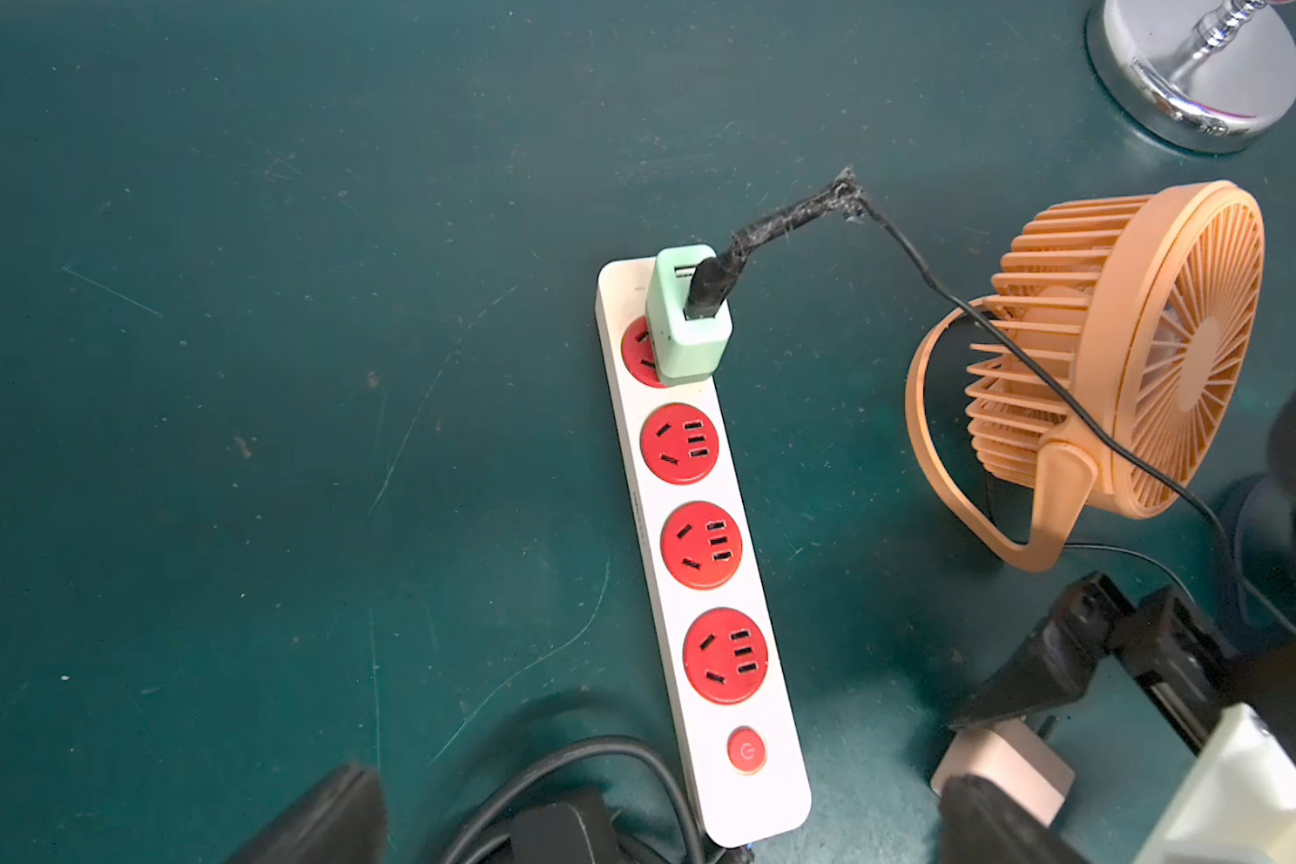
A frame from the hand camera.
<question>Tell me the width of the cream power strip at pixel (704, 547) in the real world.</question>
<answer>4.8 cm.</answer>
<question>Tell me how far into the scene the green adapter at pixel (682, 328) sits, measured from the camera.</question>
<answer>23.1 cm.</answer>
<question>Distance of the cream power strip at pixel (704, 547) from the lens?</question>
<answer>25.2 cm.</answer>
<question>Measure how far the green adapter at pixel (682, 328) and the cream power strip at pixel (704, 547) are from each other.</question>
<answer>8.6 cm.</answer>
